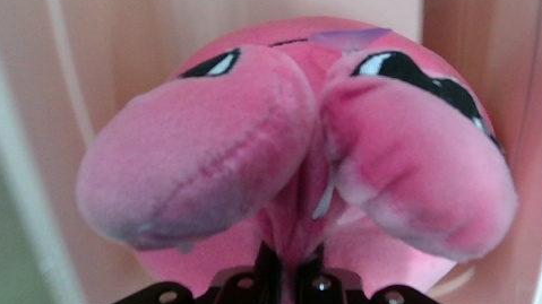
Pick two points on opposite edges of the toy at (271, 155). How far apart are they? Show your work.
Physical size ≈ 10.8 cm
Opposite edges: (86, 155), (502, 155)
Size in the image = 502 - 86 = 416 px
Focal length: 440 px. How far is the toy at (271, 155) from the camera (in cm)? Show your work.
Depth = focal length · physical size / size in the image = 440 · 10.8 / 416 = 11.4 cm
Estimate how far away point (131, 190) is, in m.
0.10
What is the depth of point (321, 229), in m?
0.13
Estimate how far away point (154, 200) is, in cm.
10.2
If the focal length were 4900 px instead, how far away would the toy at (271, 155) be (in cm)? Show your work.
Depth = focal length · physical size / size in the image = 4900 · 10.8 / 416 = 127.2 cm
